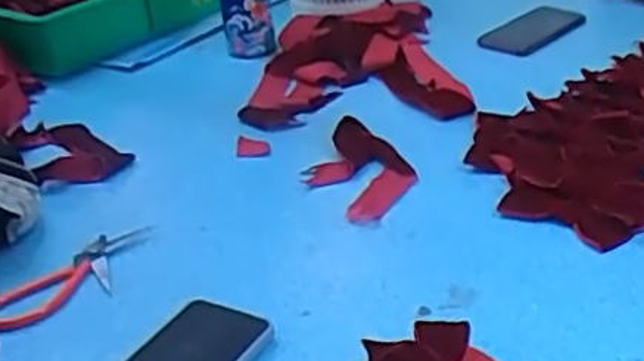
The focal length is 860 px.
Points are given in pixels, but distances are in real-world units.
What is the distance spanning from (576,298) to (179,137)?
0.467 m

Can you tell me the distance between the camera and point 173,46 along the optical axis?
112.3cm

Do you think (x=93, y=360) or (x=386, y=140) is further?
(x=386, y=140)

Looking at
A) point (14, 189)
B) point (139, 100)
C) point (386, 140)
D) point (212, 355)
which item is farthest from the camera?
point (139, 100)

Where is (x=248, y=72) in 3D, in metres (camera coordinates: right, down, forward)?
(-0.090, -0.134, 1.094)

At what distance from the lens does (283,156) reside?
0.885 meters

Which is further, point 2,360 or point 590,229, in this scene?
point 590,229

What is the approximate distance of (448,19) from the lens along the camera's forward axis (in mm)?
1159

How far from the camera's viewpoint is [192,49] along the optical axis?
113.7 cm

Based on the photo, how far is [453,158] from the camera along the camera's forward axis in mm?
823

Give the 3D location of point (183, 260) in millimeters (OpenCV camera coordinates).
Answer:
(-116, 67, 745)

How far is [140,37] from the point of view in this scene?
1.117 metres

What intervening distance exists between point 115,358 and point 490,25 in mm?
692

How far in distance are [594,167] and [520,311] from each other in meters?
0.207

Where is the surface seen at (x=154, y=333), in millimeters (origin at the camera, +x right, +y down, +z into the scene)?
(-121, 111, 640)

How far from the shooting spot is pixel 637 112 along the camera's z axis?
0.826 meters

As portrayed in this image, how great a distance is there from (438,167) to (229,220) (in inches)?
7.98

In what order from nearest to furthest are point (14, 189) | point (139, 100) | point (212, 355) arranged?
1. point (212, 355)
2. point (14, 189)
3. point (139, 100)

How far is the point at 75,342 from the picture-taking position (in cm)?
64.8

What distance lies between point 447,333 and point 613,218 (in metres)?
0.218

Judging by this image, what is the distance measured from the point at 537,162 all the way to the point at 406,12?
0.416 metres

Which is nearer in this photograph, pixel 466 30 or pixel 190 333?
pixel 190 333

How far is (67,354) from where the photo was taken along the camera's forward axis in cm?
63.7
